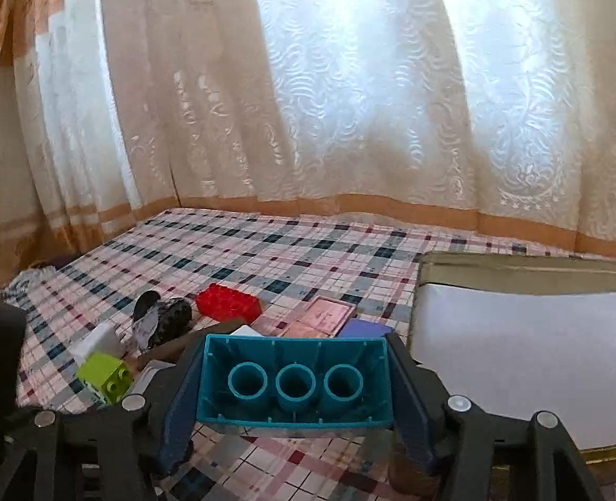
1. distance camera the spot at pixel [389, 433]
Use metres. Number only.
0.179
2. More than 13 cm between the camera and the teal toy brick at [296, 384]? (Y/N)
N.
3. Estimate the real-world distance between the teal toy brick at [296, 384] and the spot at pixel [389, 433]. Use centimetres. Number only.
12.2
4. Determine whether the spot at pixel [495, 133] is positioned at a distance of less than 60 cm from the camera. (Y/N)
Y.
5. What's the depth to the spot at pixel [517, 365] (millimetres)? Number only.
197
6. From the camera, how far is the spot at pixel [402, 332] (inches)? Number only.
10.5
